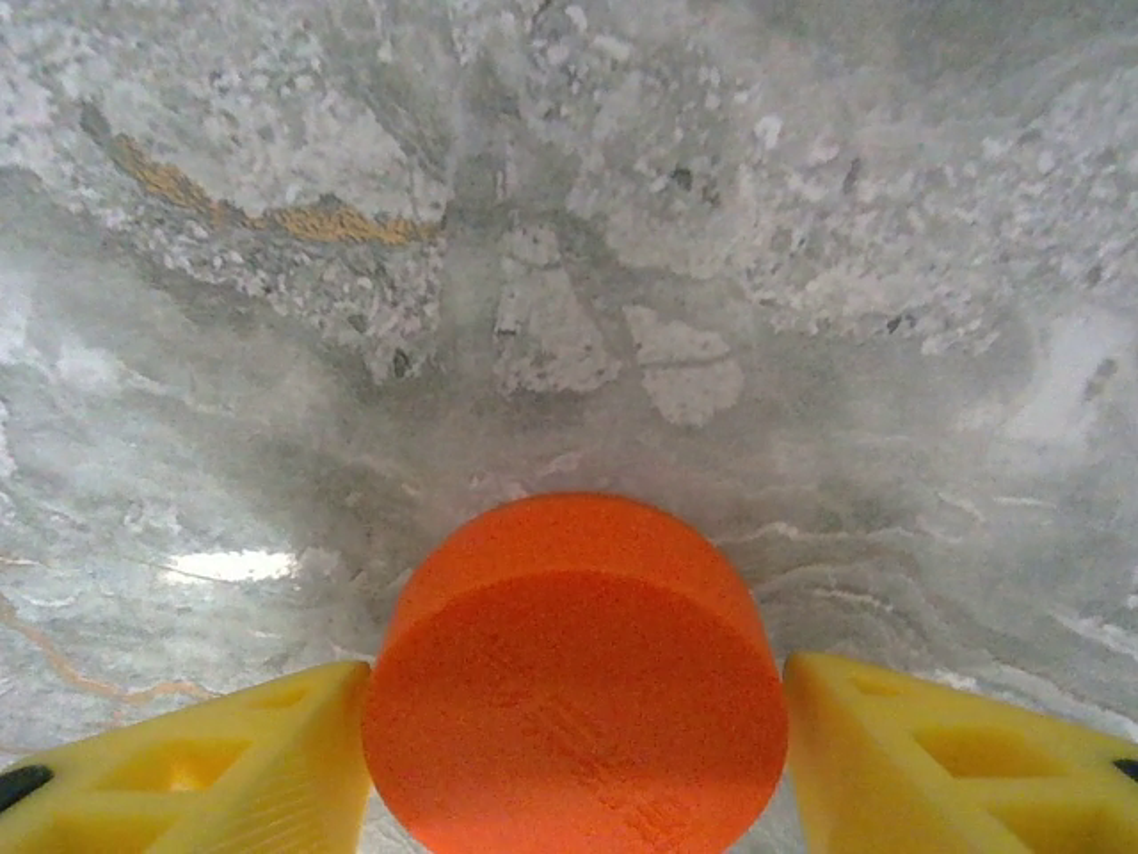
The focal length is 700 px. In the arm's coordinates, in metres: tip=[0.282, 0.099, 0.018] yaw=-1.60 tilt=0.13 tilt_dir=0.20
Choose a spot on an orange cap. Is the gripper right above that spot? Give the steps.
Orange cap: at (578, 696)
Going straight down, the gripper lands at: (579, 690)
Error right in the image ≈ 0.001 m
Error up in the image ≈ 0.009 m
Image right, in the arm's axes = (cos(yaw), sin(yaw)) = (cos(-1.60), sin(-1.60)) = (-0.029, -1.000)
Image up, in the arm's axes = (-sin(yaw), cos(yaw)) = (1.000, -0.029)
Move = error right · image right + error up · image up = 0.001 · (-0.029, -1.000) + 0.009 · (1.000, -0.029) = (0.009, -0.001) m
Target = tip + move = (0.282, 0.099) + (0.009, -0.001) = (0.291, 0.098) m
Distance to move = √(0.009² + (-0.001)²) = 0.009 m
Lined up (within 0.02 m)? 0.009 < 0.02, so yes
